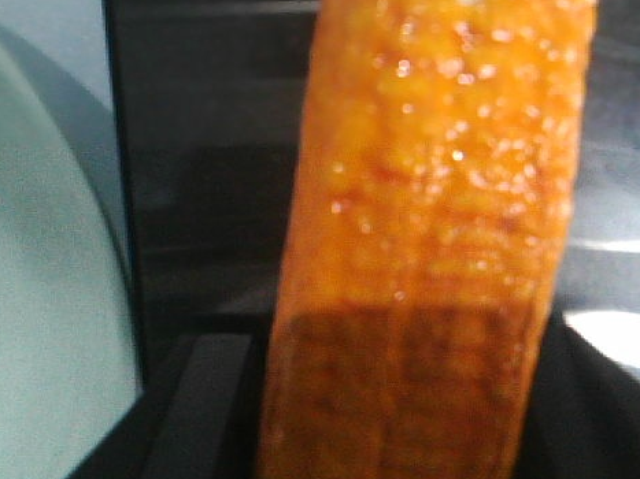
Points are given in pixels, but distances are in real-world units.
line length the spot at (299,119) to the spot at (358,0): 3.8 centimeters
distance from the spot at (603,311) to the spot at (481,190): 5.5 centimeters
the spot at (632,326) z distance from camera: 12.4 centimeters
farthest of the spot at (400,212) and the spot at (603,311): the spot at (603,311)
camera depth of the spot at (299,119): 11.8 centimeters
range the spot at (469,33) to the spot at (632,326): 7.2 centimeters
the spot at (358,0) z-depth: 8.2 centimeters
